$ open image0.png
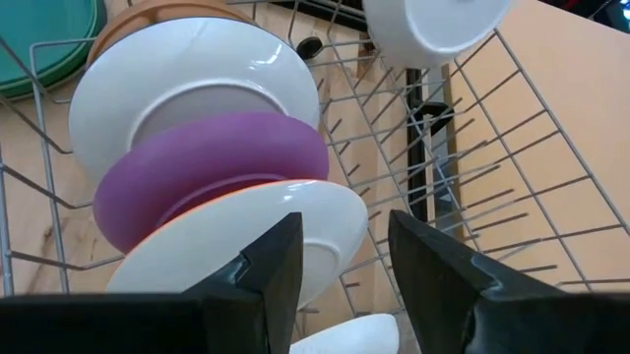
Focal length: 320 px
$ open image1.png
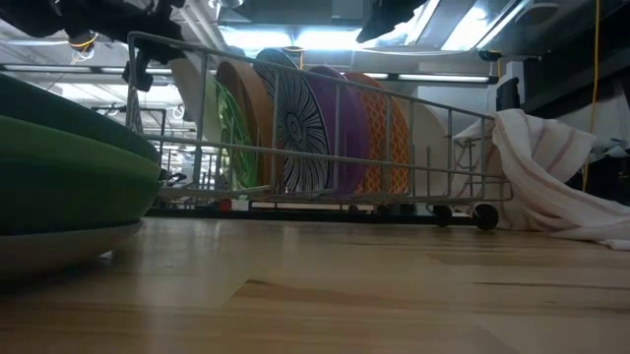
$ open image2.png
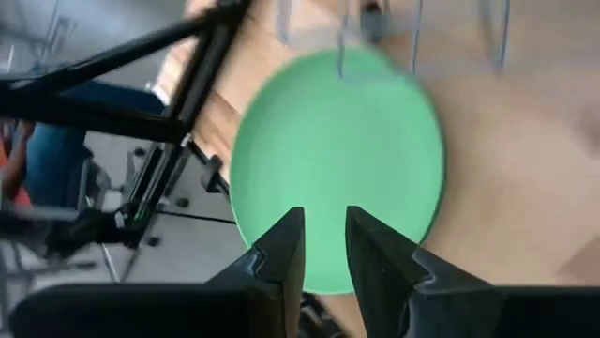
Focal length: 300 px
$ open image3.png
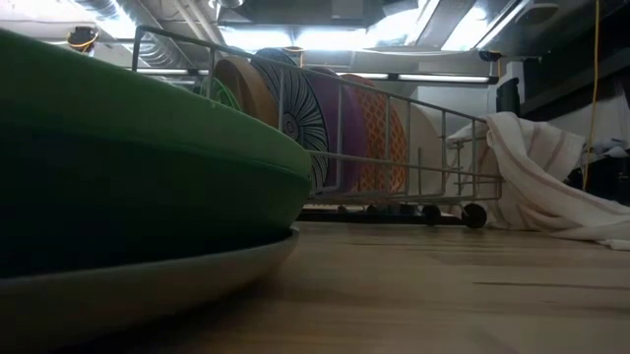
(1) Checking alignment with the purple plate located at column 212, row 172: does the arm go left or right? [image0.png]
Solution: Left.
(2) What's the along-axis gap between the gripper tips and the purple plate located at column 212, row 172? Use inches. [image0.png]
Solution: 4.0in.
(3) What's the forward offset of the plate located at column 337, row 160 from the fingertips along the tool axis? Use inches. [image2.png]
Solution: 9.3in.
